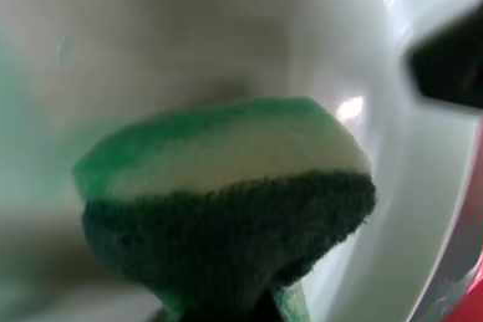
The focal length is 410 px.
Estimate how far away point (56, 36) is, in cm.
7.0
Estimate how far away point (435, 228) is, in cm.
16.8
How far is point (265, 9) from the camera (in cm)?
9.1
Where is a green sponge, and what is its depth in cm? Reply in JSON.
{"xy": [240, 233], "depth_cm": 7.4}
